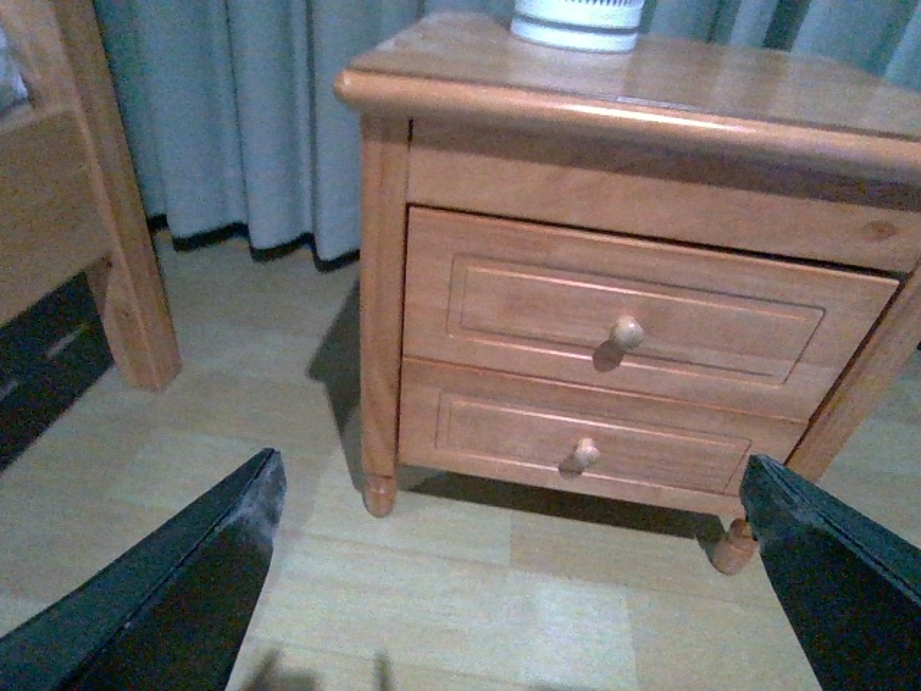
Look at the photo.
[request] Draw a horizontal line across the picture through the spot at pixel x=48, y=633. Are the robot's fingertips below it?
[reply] No
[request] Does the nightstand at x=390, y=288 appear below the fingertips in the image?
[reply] No
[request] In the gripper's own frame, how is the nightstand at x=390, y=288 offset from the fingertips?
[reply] Left 2.6 in / down 4.8 in / forward 14.1 in
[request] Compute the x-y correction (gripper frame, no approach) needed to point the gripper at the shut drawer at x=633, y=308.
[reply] Right 5.1 in / down 5.0 in
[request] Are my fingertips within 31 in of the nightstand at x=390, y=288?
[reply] Yes
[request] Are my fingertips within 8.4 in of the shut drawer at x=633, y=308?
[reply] No
